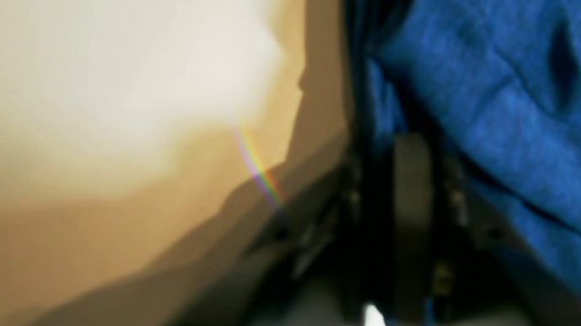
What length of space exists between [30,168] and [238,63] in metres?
0.050

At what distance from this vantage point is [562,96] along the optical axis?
0.126m

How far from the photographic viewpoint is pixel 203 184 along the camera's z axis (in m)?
0.117

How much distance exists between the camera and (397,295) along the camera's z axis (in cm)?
9.7

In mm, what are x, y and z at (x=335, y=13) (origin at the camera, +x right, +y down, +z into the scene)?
(12, -39, 121)

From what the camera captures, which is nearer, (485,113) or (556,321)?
(556,321)

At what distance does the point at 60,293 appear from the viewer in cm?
11.2

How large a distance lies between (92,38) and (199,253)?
0.174 ft

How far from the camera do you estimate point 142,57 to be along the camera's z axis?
113 millimetres

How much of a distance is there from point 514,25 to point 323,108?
0.061m

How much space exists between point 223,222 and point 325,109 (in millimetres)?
39

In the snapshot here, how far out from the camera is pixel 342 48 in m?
0.121

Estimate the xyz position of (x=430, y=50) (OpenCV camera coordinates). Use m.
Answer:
(0.035, -0.029, 0.113)

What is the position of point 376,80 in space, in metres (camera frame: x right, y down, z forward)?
(0.022, -0.021, 0.115)

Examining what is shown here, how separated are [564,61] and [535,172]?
3.6 cm

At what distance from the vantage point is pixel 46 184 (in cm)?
11.2

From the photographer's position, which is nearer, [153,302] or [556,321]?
[556,321]

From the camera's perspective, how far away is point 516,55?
12.6cm

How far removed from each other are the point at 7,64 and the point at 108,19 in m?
0.022

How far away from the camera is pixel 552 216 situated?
12.5 centimetres
